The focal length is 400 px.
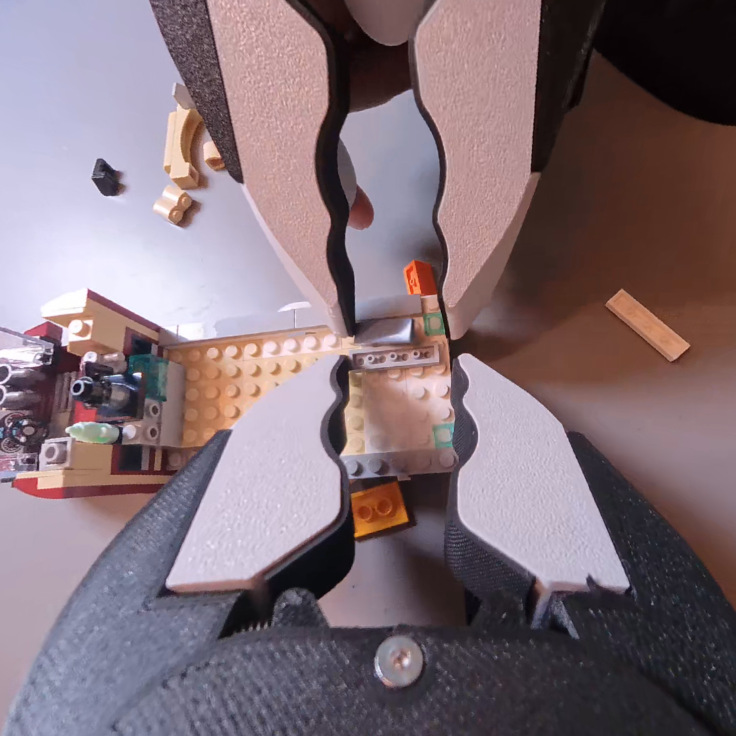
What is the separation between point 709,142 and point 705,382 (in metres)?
0.105

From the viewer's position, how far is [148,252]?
0.213m

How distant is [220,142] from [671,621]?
139mm

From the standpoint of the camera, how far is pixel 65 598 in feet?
0.571

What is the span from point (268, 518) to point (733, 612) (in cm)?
7.5

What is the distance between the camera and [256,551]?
67 millimetres

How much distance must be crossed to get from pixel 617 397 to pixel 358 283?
0.117 metres

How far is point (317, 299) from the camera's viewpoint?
0.439 feet

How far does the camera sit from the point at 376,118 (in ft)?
0.668

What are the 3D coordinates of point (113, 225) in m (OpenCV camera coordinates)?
(-0.130, -0.072, 0.223)

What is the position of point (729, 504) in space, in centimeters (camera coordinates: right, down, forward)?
(12.6, 4.8, 12.7)

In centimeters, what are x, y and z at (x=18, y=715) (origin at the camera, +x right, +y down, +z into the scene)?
(-4.1, 4.2, 5.0)

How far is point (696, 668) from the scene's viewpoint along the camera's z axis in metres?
0.047

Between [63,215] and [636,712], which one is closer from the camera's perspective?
[636,712]

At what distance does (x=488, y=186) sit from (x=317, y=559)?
0.310ft

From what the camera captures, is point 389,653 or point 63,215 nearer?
point 389,653

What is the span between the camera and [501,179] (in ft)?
0.329

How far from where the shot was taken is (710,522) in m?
0.126

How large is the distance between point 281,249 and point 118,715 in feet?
0.357

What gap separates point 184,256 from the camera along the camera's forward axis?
0.208m
